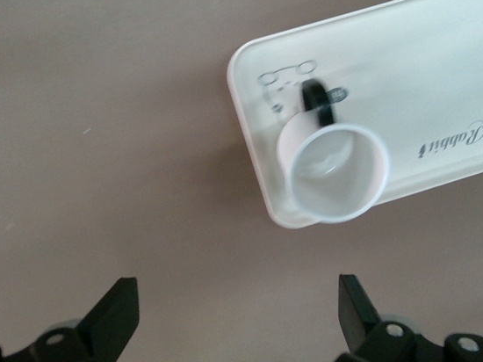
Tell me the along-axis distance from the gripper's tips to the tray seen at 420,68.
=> 21.4 centimetres
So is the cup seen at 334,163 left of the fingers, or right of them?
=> right
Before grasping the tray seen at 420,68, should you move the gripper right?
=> yes
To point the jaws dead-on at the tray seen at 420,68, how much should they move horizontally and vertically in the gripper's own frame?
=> right 18.1 centimetres and up 13.8 centimetres
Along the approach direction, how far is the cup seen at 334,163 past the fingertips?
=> 23.2 centimetres
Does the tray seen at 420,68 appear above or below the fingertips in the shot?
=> above
